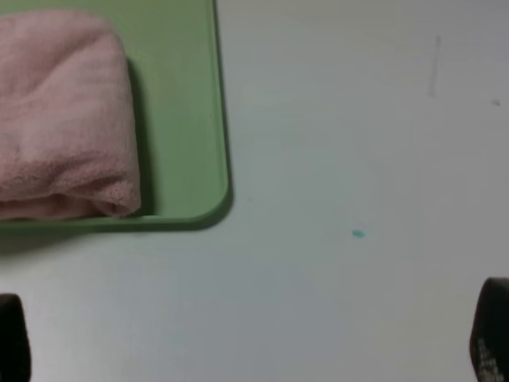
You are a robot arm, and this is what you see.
Check the distance from my fingertips to the towel. (Unit: millimeters) Leave out the unit. Answer "can't see it" if you can't see it.

294

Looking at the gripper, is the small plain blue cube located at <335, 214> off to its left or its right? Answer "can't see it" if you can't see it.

can't see it

Sideways adjustment for the tray located at <180, 93> in millimeters? Leave out the unit. Use signs: + is left. Answer "can't see it" if you can't see it.

+44

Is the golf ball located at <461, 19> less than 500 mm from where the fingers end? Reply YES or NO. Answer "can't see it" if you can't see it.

can't see it

